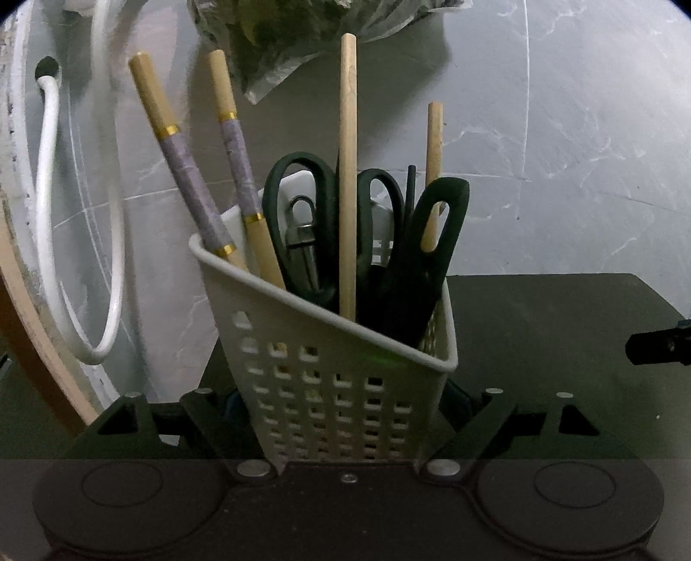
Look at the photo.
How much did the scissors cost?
I can't tell the price of the scissors from a photo.
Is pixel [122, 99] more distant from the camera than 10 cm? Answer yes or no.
Yes
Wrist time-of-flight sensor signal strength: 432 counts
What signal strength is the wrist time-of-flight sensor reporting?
The wrist time-of-flight sensor is reporting a signal strength of 432 counts.
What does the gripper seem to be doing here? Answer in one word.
Grasping
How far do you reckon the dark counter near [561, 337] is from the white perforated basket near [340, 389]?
Roughly 33.1 cm
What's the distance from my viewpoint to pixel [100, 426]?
Roughly 6.5 cm
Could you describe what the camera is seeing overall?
A pale perforated holder containing dark-handled scissors and several wooden sticks is right in front of a dark gripper. Behind it are a dark surface and a grey marbled wall, with a looped white cable or hose on the left and a plastic bag hanging at the top.
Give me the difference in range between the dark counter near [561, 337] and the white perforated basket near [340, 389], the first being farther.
Roughly 21.6 cm
